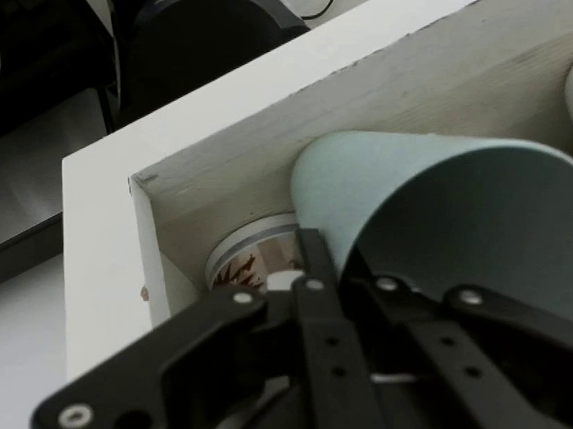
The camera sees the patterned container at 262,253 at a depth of 10.9 inches.
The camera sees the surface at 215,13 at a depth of 16.3 inches.
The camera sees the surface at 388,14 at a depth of 9.6 inches.
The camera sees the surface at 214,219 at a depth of 11.1 inches.
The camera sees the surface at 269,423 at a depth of 3.4 inches.
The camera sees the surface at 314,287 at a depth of 5.1 inches.
